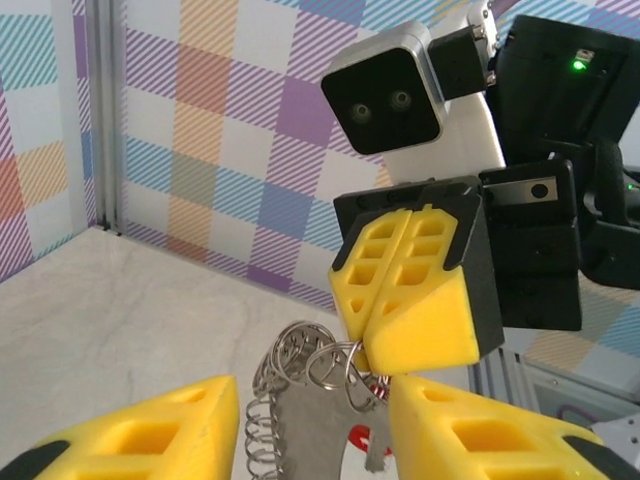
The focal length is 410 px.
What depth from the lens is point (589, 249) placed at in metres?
0.22

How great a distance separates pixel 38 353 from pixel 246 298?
29.6cm

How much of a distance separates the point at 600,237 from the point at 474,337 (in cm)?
13.7

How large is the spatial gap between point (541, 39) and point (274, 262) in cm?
61.6

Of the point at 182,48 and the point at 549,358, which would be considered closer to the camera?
the point at 182,48

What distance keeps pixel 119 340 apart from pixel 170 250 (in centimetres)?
29.6

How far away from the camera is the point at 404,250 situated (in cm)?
14.4

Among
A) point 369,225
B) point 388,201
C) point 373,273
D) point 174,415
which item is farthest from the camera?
point 388,201

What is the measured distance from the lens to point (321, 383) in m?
0.13

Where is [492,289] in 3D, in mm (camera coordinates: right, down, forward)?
(62, 18, 148)

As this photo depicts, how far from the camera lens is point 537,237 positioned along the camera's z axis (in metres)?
0.16

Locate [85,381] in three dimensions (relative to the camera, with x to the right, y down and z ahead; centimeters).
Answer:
(-28.5, 17.1, 48.0)

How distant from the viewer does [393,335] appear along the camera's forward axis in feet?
0.40

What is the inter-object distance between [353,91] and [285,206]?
54.7cm

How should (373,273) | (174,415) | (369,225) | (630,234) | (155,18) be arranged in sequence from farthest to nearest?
(155,18) > (630,234) > (369,225) > (373,273) > (174,415)

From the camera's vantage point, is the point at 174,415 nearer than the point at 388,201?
Yes

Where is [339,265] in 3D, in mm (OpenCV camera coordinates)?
(7, 10, 156)

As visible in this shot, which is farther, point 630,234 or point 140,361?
point 140,361

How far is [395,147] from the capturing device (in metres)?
0.18

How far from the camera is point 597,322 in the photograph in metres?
0.66

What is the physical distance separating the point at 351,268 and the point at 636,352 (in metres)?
0.74

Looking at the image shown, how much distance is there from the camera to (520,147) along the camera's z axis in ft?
0.70

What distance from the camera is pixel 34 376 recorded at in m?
0.47
